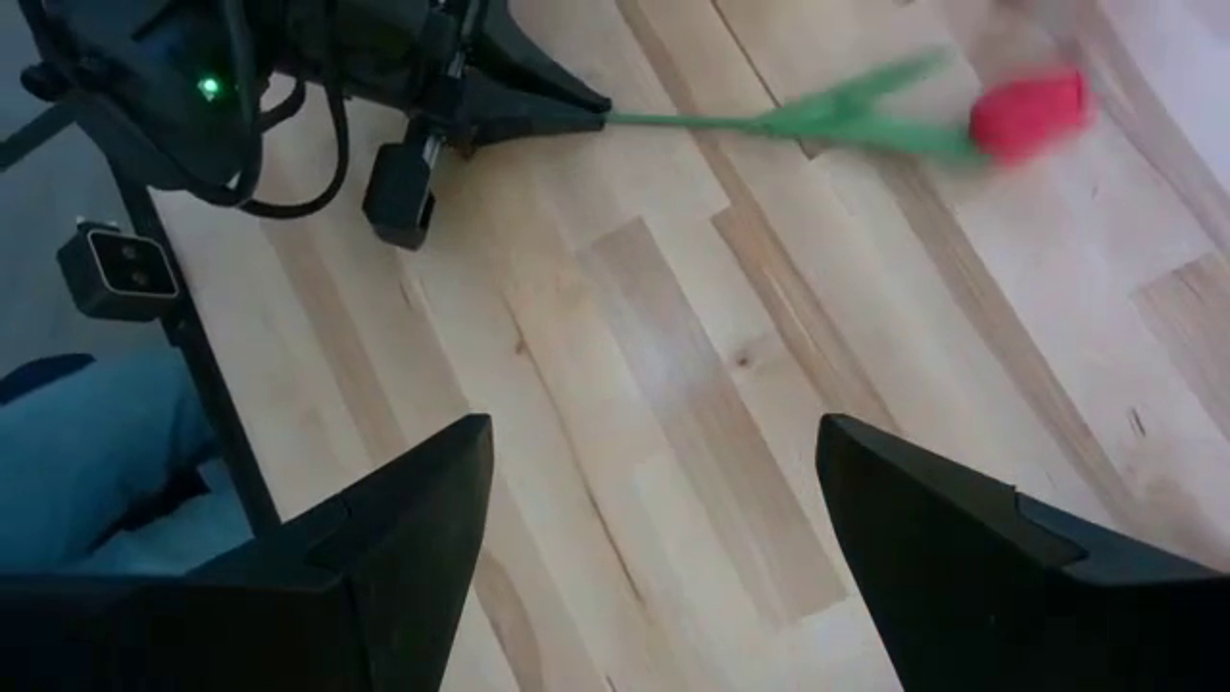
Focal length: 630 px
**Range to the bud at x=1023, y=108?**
28.9 centimeters, roughly.

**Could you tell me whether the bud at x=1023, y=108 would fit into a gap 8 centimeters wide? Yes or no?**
Yes.

